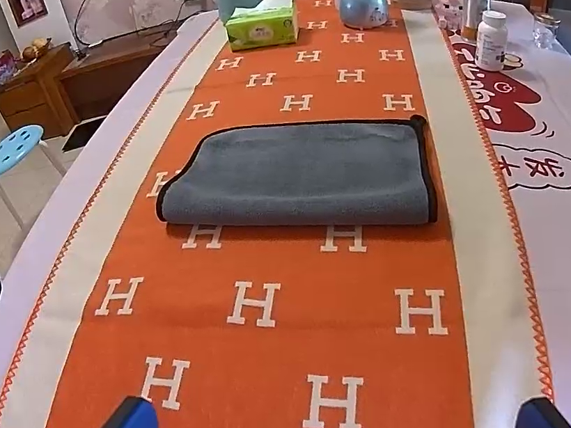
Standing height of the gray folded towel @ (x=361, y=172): 3.1 centimetres
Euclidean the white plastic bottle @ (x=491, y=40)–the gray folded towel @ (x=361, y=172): 37.8 centimetres
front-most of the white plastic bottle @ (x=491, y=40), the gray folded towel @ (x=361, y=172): the gray folded towel
